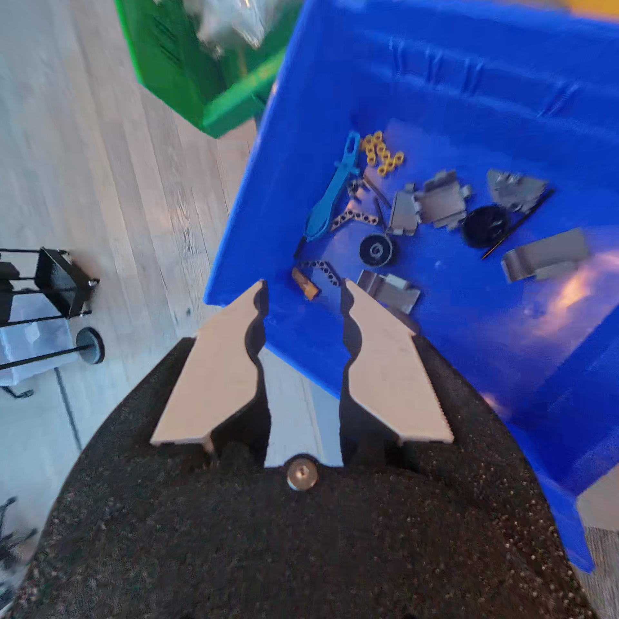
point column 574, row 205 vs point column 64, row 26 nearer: point column 574, row 205
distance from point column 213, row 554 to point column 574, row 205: 0.277 meters
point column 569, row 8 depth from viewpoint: 0.172 meters
